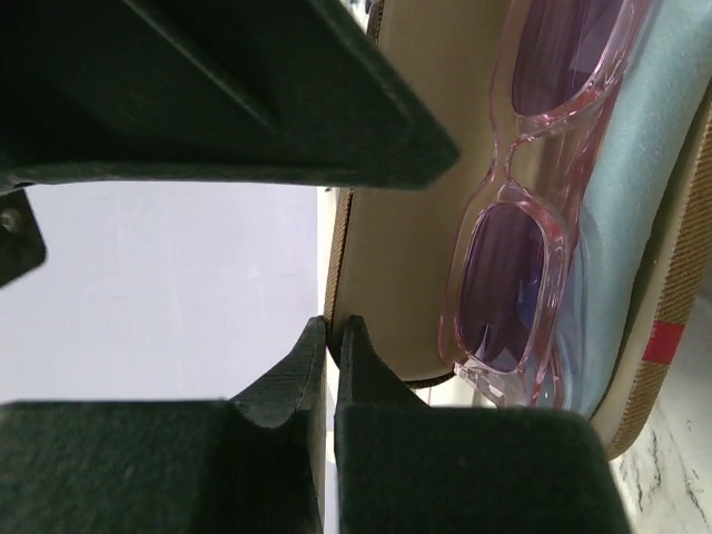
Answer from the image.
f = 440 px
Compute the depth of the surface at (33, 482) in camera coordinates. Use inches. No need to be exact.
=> 1
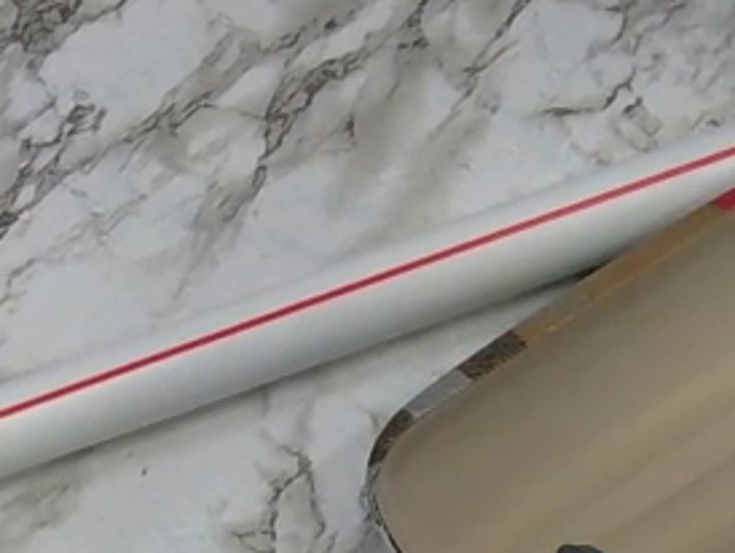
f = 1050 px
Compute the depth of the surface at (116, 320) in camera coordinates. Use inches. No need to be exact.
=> 12
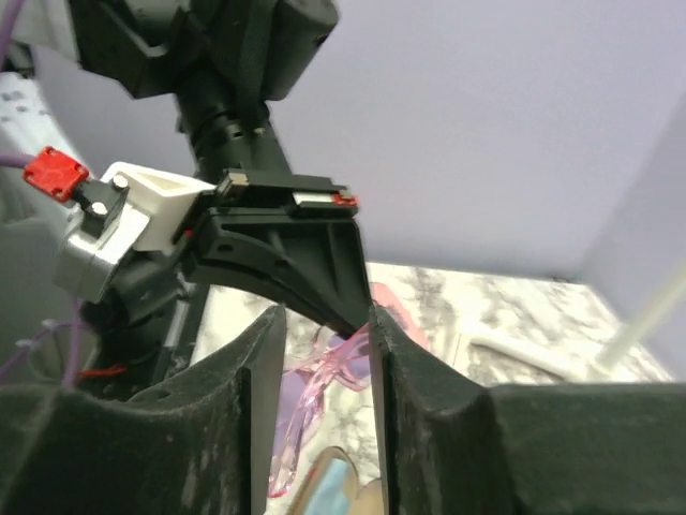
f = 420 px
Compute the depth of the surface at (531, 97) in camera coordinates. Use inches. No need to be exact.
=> 26
